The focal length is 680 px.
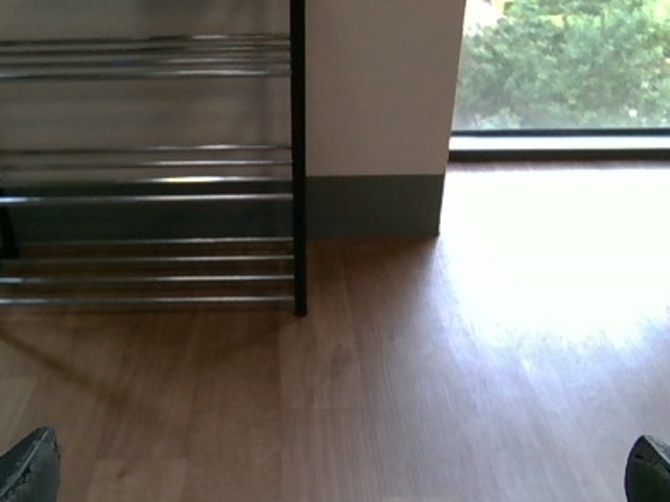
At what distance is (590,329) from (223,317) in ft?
1.803

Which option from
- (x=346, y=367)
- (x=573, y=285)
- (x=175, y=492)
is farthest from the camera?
(x=573, y=285)

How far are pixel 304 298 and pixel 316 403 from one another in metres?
0.218

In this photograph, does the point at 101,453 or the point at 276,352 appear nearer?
the point at 101,453

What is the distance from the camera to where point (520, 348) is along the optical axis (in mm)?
990

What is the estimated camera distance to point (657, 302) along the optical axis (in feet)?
3.658

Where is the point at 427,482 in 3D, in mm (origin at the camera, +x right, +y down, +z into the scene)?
(104, 260, 759)

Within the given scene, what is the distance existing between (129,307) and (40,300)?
5.38 inches

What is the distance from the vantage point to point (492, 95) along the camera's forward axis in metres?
1.634

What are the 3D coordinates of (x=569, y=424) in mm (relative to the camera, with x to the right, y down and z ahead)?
(290, 215, 850)

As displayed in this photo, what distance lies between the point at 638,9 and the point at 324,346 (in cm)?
111.6

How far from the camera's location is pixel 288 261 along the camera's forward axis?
1200 millimetres

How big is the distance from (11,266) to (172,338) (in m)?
0.382

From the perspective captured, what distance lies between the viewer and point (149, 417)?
829mm

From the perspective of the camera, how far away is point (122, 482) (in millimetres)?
736

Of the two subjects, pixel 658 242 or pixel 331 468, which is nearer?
pixel 331 468

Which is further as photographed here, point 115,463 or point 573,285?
point 573,285

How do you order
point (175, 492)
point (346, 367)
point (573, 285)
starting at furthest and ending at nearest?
point (573, 285) > point (346, 367) > point (175, 492)

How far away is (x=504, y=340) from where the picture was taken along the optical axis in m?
1.006

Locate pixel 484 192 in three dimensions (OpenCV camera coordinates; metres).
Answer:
(0.314, -0.122, 1.488)

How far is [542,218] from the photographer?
138.4cm

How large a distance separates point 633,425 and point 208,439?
1.715 feet

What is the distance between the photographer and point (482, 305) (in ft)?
3.562
